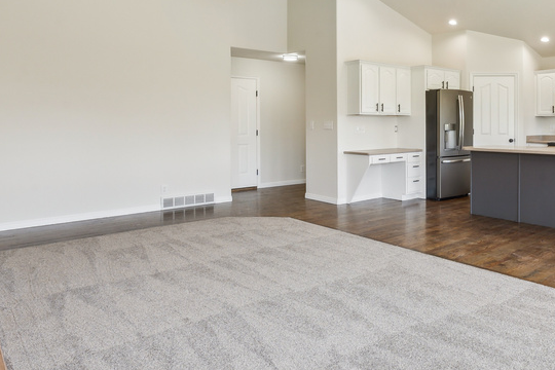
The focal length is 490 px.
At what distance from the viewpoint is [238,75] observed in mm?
8590

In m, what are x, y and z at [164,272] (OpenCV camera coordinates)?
(-0.84, 0.66, 4.15)

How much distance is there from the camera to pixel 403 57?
7.50 m

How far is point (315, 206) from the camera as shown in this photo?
691cm

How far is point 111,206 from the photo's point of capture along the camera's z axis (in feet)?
21.9

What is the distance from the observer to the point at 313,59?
7254mm

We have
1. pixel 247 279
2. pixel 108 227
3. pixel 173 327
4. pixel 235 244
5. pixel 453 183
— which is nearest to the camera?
pixel 173 327

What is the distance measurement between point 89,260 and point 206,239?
1032 mm

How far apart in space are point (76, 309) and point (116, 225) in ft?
8.83

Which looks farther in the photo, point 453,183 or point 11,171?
point 453,183

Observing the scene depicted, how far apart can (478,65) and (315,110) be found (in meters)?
2.75

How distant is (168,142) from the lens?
22.6ft

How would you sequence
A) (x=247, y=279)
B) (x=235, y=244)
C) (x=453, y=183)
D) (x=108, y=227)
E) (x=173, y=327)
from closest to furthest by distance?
(x=173, y=327) → (x=247, y=279) → (x=235, y=244) → (x=108, y=227) → (x=453, y=183)

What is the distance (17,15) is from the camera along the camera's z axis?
5.87 meters

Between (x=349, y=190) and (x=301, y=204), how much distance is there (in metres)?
0.72

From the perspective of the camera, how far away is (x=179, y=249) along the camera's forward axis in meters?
4.86

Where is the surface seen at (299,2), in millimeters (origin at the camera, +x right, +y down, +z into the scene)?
(353, -2836, 7380)

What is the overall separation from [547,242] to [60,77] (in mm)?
5697

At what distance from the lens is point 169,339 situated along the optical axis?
9.63 feet

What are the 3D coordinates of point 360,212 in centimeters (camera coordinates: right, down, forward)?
(110, 34, 635)

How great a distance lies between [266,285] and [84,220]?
3547 millimetres

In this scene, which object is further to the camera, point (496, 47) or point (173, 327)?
point (496, 47)
